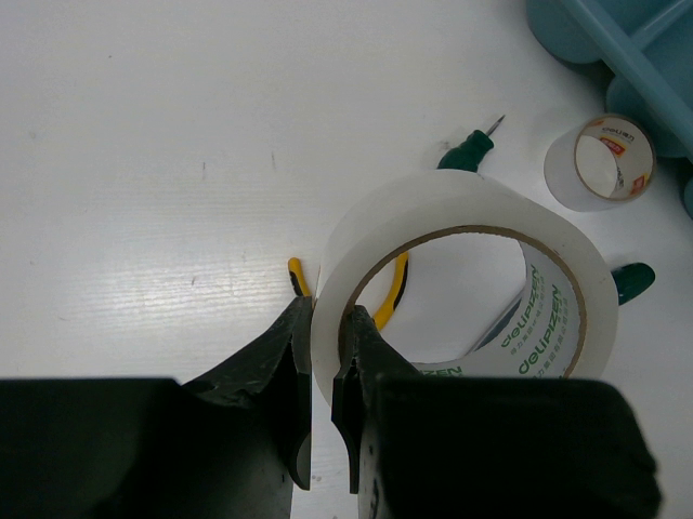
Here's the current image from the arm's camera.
Give the depth of point [582, 333] relative to the camera. I need it in mm. Number only.
=> 137
Give the depth of point [371, 367] relative to the camera. I need it in mm. Number only.
=> 84
Give the depth of point [159, 76] relative to the camera. I need it in mm. Number only.
=> 393
Give the depth of point [212, 242] relative to the camera. I need it in mm. Number only.
=> 390
